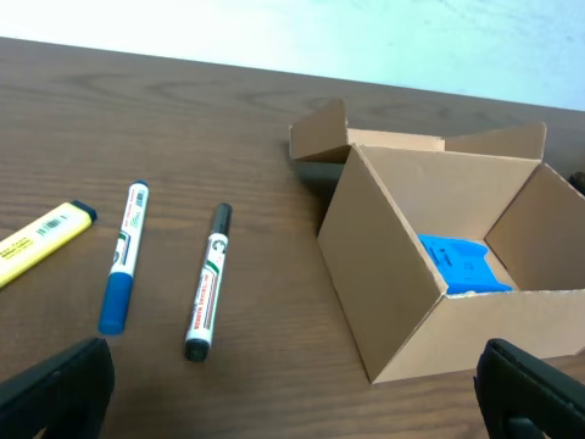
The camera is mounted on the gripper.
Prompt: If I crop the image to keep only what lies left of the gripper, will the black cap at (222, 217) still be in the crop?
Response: yes

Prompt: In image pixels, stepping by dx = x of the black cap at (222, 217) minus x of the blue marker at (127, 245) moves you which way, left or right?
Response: right

